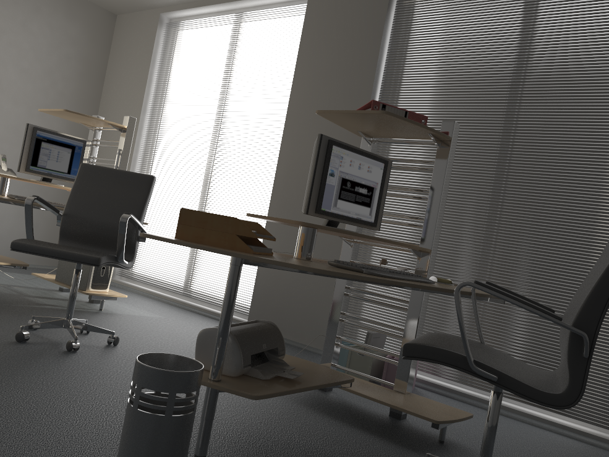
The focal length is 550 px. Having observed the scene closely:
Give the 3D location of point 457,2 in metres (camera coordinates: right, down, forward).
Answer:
(1.10, -1.62, 3.93)

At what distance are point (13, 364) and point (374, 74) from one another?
10.1 ft

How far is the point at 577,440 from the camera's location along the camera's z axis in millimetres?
3051

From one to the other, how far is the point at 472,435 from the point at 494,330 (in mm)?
895

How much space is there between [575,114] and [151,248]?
398cm

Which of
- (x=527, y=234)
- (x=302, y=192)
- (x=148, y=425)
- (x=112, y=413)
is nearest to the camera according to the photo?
(x=148, y=425)

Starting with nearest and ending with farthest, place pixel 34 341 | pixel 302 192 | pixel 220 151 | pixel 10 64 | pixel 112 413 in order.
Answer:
pixel 112 413 < pixel 34 341 < pixel 302 192 < pixel 220 151 < pixel 10 64

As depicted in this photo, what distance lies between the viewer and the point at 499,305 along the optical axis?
3.49m

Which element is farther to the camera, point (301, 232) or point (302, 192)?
point (302, 192)

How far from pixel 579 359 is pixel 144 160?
16.8 ft

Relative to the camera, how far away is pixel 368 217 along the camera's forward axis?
276cm

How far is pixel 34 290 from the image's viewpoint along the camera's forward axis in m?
4.54

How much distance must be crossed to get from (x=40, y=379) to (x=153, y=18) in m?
4.60

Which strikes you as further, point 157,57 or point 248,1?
point 157,57

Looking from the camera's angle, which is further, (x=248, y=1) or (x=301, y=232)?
(x=248, y=1)

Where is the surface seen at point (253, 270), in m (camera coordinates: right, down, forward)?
(-0.44, 0.36, 4.72)

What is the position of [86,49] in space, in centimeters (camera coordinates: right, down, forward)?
(-242, -199, 610)

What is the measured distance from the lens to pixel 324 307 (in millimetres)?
4170

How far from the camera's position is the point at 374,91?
4201 millimetres

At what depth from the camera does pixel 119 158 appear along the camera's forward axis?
451 cm

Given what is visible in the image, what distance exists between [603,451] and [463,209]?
1619 millimetres

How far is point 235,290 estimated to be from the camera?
1.89m

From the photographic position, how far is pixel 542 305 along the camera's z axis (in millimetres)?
2127
